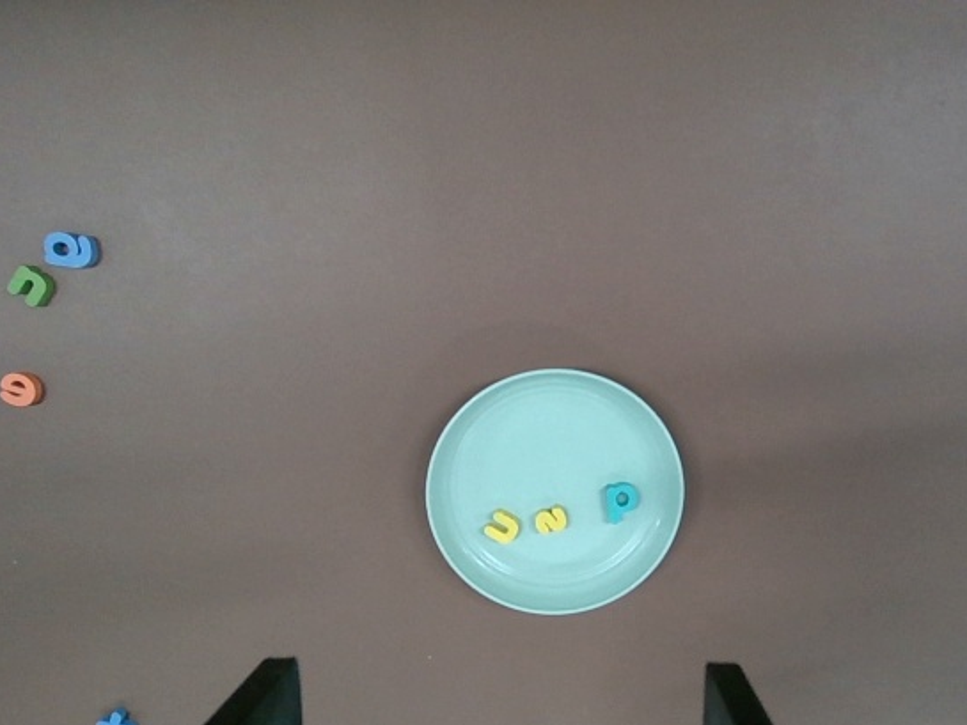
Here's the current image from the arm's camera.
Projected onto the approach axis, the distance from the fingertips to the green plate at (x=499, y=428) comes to 15 inches.
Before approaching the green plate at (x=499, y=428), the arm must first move 1 inch to the left and 1 inch up.
